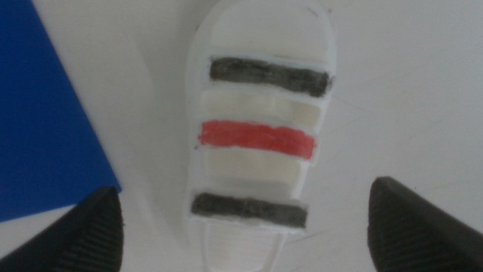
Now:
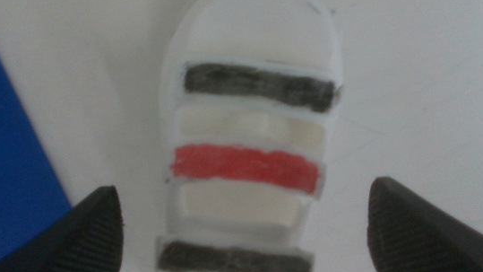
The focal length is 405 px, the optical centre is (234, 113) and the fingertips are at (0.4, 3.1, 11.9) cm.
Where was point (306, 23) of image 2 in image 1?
[306, 25]
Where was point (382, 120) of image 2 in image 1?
[368, 100]
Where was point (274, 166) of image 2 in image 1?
[280, 138]
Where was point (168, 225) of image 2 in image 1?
[196, 181]
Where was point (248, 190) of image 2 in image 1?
[260, 156]
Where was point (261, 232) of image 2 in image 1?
[269, 188]
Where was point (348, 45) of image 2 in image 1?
[342, 38]
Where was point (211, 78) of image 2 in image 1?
[230, 69]
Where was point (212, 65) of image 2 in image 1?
[232, 58]
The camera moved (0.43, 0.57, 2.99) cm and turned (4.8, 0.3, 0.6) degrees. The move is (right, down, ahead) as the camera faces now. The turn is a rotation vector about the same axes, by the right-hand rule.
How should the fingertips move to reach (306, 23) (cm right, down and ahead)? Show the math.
In image 1: (306, 25)
Lens distortion: small
With the camera's turn undone = (306, 25) rotated by (-4.8, -0.3, -0.6) degrees = (302, 59)
Shift in y = 59 − 23 = 36 px
Pixels from centre = 59 − 113 = -54 px
Depth = (focal length × move down − pixels from centre × move ahead) / shift = (405 × 0.57 − (-54) × 2.99) / 36 = (230.85 − (-161.46)) / 36 = 392.31 / 36 = 10.9 cm
Right of the camera = (x − centre x) × depth / focal length = (306 − 234) × 10.9 / 405 = 1.9 cm
Down from the camera = (y − centre y) × depth / focal length = (23 − 113) × 10.9 / 405 = -2.4 cm
Offset = (right, down, depth) − fingertips = (1.9, -2.4, 10.9) − (0.4, 3.1, 11.9) = (1.5, -5.5, -1.0) cm
Would closing now pinch that exact spot? no
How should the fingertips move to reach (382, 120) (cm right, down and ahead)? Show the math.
In image 1: (368, 100)
Lens distortion: small
With the camera's turn undone = (368, 100) rotated by (-4.8, -0.3, -0.6) degrees = (366, 133)
Shift in x = 366 − 382 = -16 px
Pixels from centre = 366 − 234 = 132 px
Depth = (focal length × move right − pixels from centre × move ahead) / shift = (405 × 0.43 − 132 × 2.99) / (-16) = (174.15 − 394.68) / (-16) = -220.53 / (-16) = 13.8 cm
Right of the camera = (x − centre x) × depth / focal length = (382 − 234) × 13.8 / 405 = 5.0 cm
Down from the camera = (y − centre y) × depth / focal length = (120 − 113) × 13.8 / 405 = 0.2 cm
Offset = (right, down, depth) − fingertips = (5.0, 0.2, 13.8) − (0.4, 3.1, 11.9) = (4.6, -2.9, 1.9) cm
Would closing now pinch that exact spot? no
